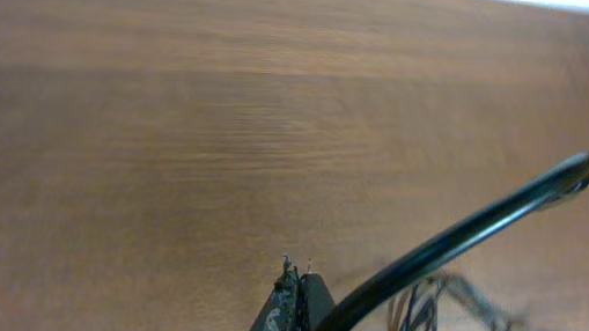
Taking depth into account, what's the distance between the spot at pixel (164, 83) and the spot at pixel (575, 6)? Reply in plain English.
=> 63.4 centimetres
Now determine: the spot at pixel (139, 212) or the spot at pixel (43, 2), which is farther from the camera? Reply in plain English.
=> That would be the spot at pixel (43, 2).
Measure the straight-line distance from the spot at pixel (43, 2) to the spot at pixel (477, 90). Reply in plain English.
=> Just about 45.6 centimetres.
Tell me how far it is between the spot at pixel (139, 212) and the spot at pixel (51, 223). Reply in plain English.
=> Close to 5.8 centimetres.
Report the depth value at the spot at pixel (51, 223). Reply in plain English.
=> Looks like 27.2 centimetres.
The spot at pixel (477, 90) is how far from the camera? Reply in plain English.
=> 44.0 centimetres or so.
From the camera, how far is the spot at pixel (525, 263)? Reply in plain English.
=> 36.5 centimetres from the camera.
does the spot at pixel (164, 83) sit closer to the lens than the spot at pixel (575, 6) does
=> yes
